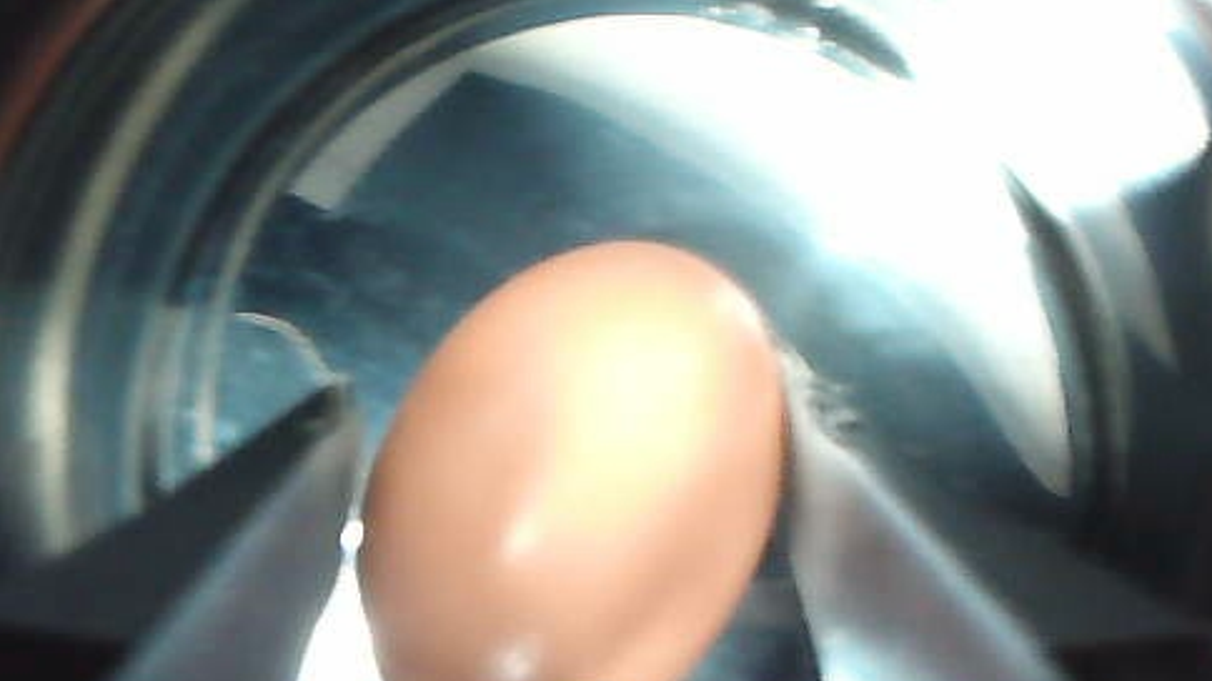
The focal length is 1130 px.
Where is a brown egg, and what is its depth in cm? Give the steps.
Position in the image: (569, 512)
Endpoints: (398, 416), (743, 588)
Size in the image = √((743 - 398)² + (588 - 416)²) = 385 px
Actual size ≈ 3.9 cm
Distance from the camera = focal length × actual size / size in the image = 1130 × 3.9 / 385 = 11.4 cm
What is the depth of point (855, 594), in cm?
11.1
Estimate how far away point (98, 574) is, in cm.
8.9
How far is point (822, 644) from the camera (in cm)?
11.6
